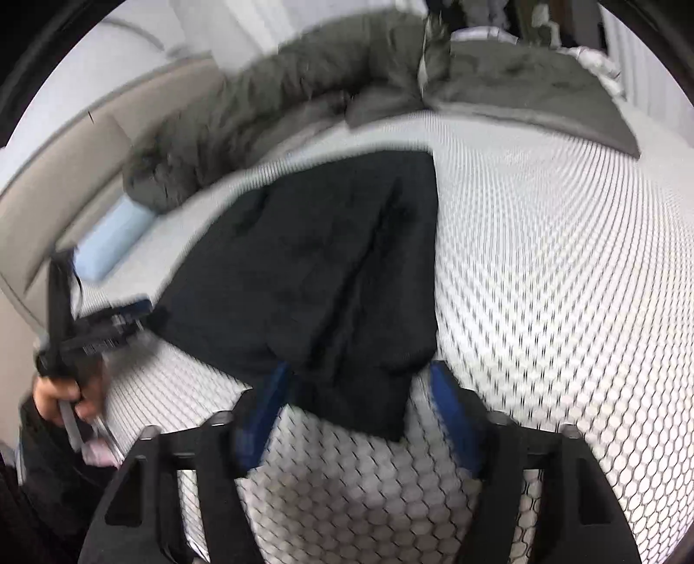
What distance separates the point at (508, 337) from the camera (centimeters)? About 12.9 cm from the camera.
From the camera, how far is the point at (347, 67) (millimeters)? About 491 mm.
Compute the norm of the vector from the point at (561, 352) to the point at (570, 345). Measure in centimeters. ~0.8 cm
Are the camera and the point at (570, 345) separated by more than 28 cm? no
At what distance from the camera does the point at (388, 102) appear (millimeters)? 473 mm.
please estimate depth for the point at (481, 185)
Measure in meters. Looks like 0.226 m.
